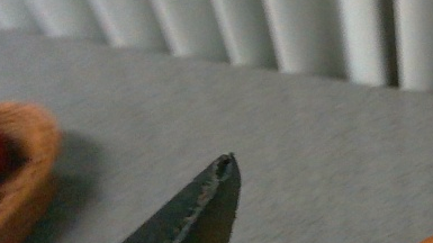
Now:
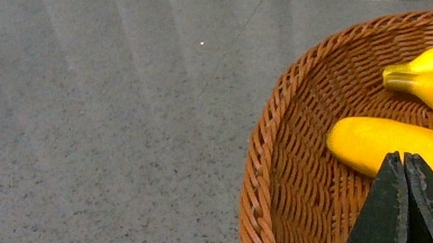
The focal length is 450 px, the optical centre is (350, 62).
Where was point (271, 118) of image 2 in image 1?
out of view
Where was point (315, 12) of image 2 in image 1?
[425, 118]
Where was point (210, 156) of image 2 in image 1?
out of view
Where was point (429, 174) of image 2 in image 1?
on the gripper
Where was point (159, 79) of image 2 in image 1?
[249, 210]
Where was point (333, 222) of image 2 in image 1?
out of view
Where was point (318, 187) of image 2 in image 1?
out of view
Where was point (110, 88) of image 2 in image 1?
hidden
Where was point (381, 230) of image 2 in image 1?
on the gripper
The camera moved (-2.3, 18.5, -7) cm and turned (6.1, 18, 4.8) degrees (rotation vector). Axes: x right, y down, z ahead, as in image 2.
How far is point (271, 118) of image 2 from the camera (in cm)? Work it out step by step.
In image 1: out of view, so can't triangulate
Depth by eye ≈ 28.3 cm
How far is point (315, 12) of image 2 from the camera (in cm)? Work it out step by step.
In image 1: (425, 118)
Lens distortion: small
With the camera's turn undone = (425, 118) rotated by (-6.1, -18, -4.8) degrees = (289, 167)
Parallax in y = 167 - 12 = 155 px
Pixels from centre = 167 - 62 = 105 px
Depth = (focal length × move down - pixels from centre × move ahead) / parallax = (450 × 18.5 - 105 × (-7)) / 155 = (8325 - (-735)) / 155 = 9060 / 155 = 58.5 cm
